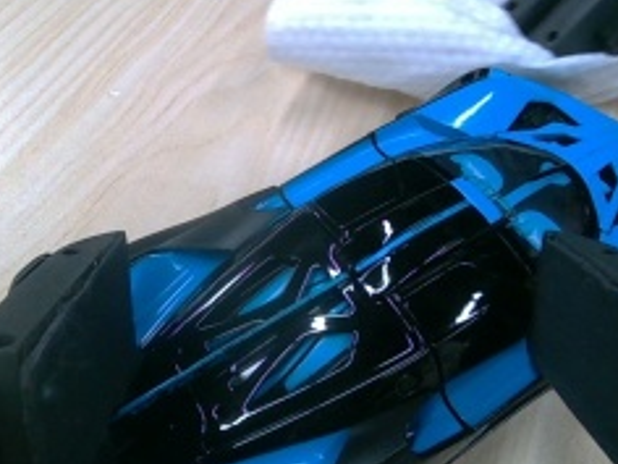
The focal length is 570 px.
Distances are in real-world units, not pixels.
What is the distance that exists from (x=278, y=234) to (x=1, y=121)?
108 millimetres

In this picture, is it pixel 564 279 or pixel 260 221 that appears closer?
pixel 564 279

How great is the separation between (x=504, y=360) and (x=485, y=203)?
0.03 m

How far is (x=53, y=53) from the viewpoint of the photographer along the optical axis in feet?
0.58

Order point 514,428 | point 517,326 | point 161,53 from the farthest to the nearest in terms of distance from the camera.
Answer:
point 161,53 > point 514,428 > point 517,326

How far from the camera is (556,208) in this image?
0.330 ft

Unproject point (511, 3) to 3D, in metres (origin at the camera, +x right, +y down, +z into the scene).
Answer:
(0.053, -0.060, 0.151)

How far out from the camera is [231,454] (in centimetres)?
8.4

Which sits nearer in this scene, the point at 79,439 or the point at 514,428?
the point at 79,439

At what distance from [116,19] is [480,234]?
0.15 metres

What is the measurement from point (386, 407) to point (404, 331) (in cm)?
1.2

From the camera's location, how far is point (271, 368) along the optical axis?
0.291 ft

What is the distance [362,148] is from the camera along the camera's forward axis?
0.12m

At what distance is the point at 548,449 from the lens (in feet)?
0.38

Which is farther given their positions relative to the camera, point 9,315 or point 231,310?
point 231,310

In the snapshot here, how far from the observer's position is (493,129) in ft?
0.40

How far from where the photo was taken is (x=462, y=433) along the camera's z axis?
0.09 meters

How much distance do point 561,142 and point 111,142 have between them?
0.374 feet

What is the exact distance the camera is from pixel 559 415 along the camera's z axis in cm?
11.9

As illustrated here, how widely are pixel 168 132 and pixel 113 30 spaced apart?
0.05m

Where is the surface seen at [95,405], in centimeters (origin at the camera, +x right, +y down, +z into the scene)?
(-2.7, 2.2, 7.1)

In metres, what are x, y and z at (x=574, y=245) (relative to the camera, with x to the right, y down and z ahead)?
(0.036, 0.002, 0.080)

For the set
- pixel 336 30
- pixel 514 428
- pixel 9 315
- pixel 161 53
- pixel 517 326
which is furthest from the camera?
pixel 161 53
